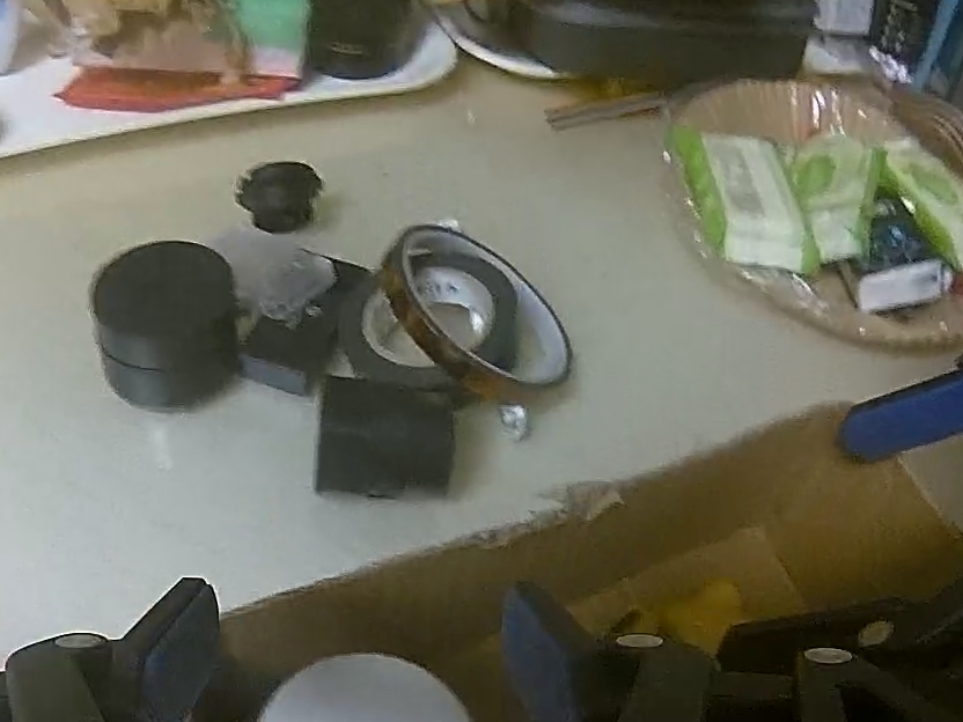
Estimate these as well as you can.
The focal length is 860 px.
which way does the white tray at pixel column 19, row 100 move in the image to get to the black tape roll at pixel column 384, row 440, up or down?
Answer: down
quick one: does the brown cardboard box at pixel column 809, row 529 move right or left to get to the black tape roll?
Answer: left
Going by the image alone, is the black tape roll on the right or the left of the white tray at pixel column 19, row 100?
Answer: right
